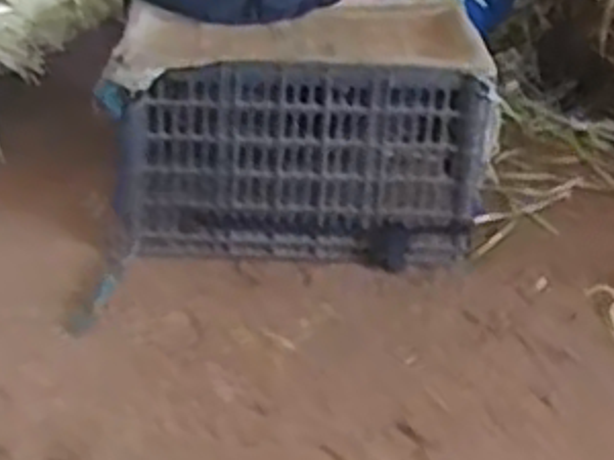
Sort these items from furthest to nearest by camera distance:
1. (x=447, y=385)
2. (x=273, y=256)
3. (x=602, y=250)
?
(x=602, y=250) > (x=273, y=256) > (x=447, y=385)

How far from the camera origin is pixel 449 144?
166.6 cm

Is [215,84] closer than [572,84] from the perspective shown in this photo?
Yes

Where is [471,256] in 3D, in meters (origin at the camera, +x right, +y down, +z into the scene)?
(0.250, 0.040, 1.832)

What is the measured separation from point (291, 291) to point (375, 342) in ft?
0.508

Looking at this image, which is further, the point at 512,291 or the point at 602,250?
the point at 602,250

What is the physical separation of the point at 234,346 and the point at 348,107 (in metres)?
0.370

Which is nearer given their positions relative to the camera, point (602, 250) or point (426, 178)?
point (426, 178)

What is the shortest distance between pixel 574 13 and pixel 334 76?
70.2cm

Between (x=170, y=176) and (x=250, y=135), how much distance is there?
0.130 meters

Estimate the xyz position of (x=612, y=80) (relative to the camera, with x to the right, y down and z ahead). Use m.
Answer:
(0.547, -0.268, 2.147)

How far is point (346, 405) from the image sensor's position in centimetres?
152.9

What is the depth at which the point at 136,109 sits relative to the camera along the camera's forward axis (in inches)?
64.82

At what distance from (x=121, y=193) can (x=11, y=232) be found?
0.644ft

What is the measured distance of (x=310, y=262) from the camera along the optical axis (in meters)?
1.728

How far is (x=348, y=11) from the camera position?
1807 millimetres

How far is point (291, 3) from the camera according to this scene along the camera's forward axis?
1842 mm

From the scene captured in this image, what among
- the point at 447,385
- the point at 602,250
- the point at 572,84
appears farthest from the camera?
the point at 572,84

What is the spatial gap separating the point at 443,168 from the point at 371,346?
0.924ft

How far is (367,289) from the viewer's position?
167.8 cm

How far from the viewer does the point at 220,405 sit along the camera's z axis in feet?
4.856

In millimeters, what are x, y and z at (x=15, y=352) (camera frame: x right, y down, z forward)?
(-406, 171, 1668)

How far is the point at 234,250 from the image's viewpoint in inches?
67.84
